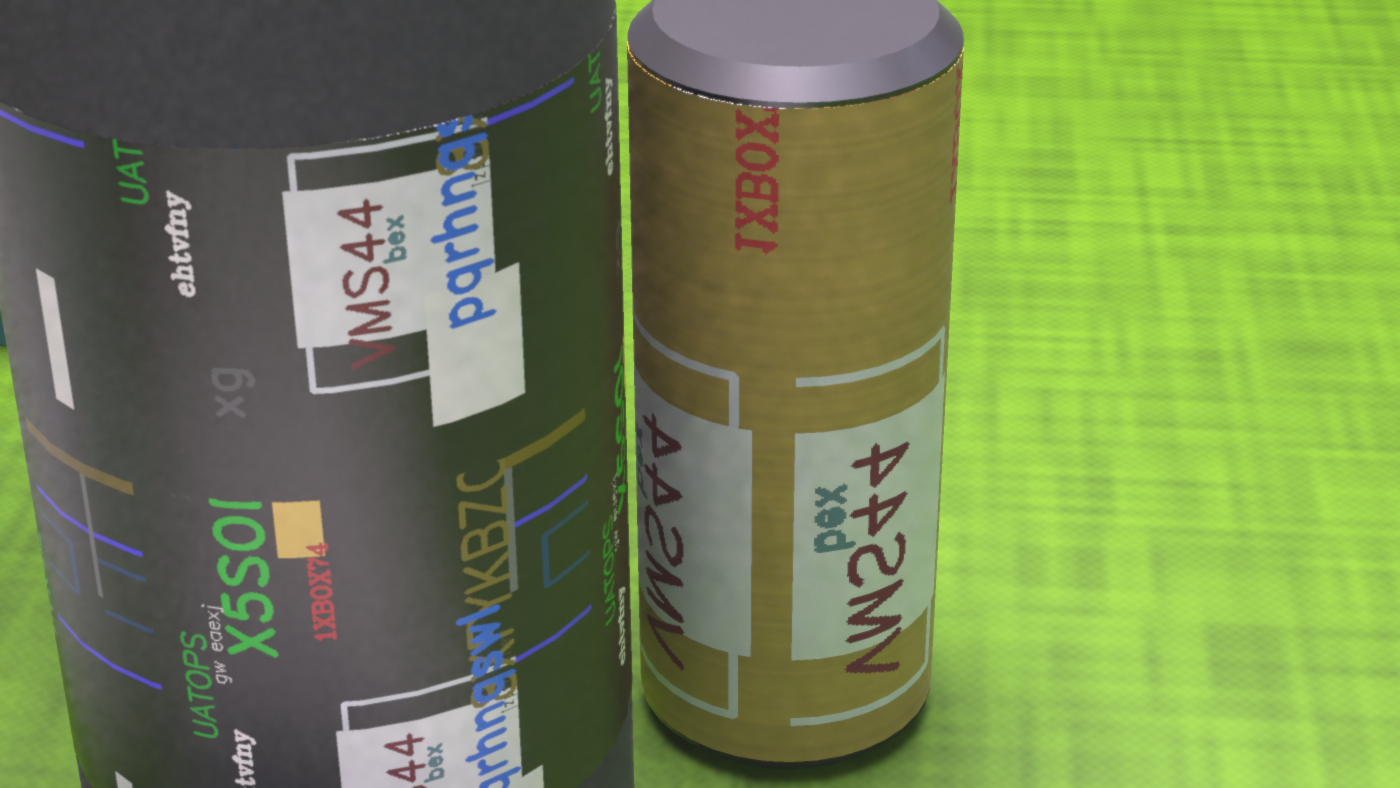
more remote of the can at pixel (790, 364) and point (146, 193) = can at pixel (790, 364)
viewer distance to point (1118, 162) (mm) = 657
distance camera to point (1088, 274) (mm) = 605
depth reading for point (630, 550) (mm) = 505
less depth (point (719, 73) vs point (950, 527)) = point (719, 73)
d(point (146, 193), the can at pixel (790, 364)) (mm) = 123
